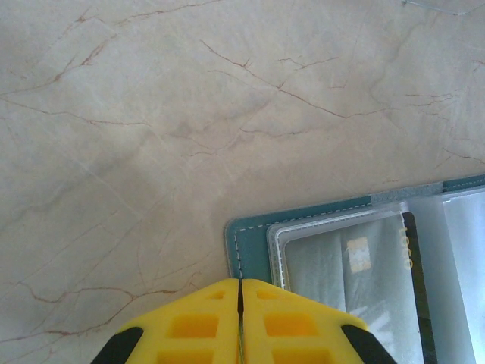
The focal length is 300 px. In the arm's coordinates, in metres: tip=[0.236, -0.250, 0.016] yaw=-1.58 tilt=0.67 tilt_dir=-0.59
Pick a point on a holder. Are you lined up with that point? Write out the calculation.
Holder: at (247, 242)
Where the gripper would land, going straight down: (237, 293)
Offset right in the picture ≈ 0.003 m
Offset up in the picture ≈ 0.016 m
Picture right, in the arm's axes = (cos(yaw), sin(yaw)) = (cos(-1.58), sin(-1.58)) = (-0.009, -1.000)
Picture up, in the arm's axes = (-sin(yaw), cos(yaw)) = (1.000, -0.009)
Move = offset right × picture right + offset up × picture up = 0.003 × (-0.009, -1.000) + 0.016 × (1.000, -0.009) = (0.016, -0.003) m
New position = tip + move = (0.236, -0.250) + (0.016, -0.003) = (0.252, -0.253) m
Length of the move = √(0.016² + (-0.003)²) = 0.016 m
Lined up (within 0.02 m)? 0.016 < 0.02, so yes
